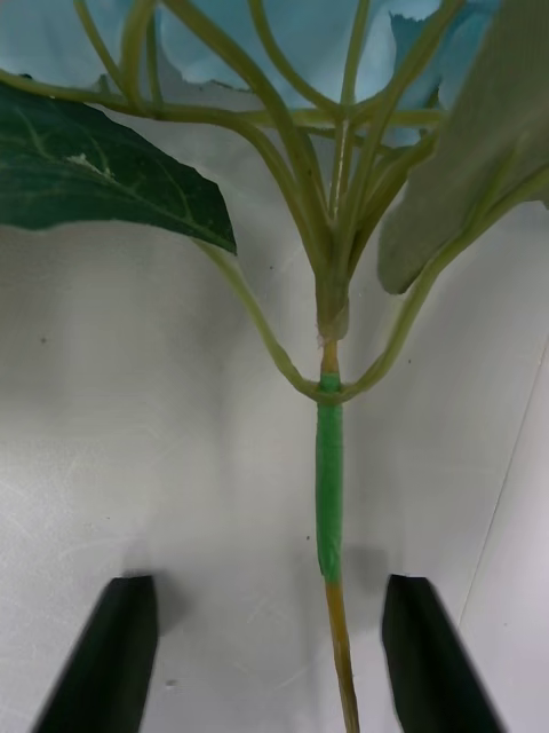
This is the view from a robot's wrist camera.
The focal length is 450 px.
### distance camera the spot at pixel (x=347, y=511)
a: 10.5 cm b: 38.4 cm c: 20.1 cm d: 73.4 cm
a

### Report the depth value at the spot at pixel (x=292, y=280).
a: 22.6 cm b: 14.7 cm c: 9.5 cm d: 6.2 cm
c

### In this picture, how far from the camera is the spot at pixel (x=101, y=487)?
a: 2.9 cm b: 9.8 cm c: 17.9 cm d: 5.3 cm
b

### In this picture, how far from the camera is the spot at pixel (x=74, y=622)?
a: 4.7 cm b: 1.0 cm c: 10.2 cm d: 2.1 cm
c

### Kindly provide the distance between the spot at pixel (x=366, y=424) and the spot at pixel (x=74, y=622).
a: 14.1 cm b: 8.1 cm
b

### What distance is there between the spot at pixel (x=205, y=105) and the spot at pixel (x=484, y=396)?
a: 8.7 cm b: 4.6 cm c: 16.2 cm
a

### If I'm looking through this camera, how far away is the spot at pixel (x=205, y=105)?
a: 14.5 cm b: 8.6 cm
b

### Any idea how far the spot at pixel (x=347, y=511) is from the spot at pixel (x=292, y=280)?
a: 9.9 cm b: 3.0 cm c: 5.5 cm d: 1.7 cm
c

